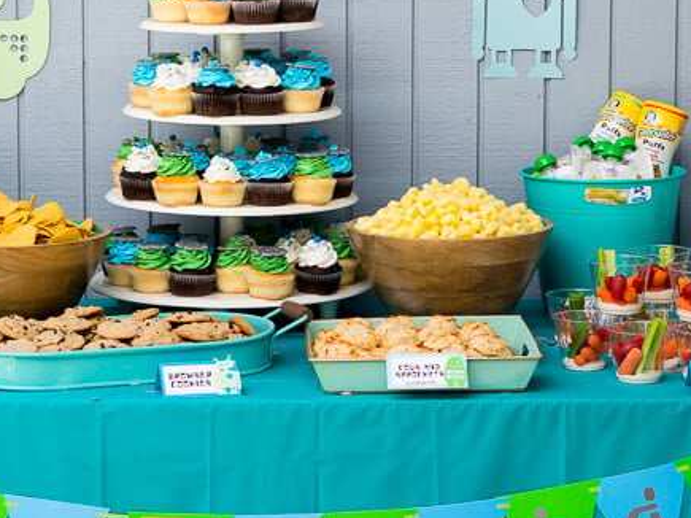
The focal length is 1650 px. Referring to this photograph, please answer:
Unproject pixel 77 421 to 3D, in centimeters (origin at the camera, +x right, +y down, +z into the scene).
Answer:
(-52, 32, 318)

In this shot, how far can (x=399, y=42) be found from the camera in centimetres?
417

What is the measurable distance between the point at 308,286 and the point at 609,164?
775 mm

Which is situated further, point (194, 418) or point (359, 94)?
point (359, 94)

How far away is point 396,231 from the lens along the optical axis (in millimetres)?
3626

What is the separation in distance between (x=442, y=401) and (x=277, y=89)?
89 centimetres

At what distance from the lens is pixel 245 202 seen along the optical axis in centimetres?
374

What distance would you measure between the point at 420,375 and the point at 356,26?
1259 millimetres

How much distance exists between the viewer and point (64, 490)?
10.5ft

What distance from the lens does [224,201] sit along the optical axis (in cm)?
367

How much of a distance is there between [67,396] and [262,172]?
2.44 feet

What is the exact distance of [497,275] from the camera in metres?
3.63

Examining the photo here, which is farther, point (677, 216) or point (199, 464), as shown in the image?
point (677, 216)

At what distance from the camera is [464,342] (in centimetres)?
333

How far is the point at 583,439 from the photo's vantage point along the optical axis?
3225 millimetres

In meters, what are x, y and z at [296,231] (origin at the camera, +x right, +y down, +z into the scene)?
(-0.12, -0.06, 3.84)

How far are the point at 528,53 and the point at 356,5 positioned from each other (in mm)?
455

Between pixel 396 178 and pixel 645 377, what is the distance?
111 centimetres

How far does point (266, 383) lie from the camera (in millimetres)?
3329

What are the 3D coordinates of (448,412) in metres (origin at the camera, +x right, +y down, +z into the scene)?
(0.20, 0.30, 3.20)
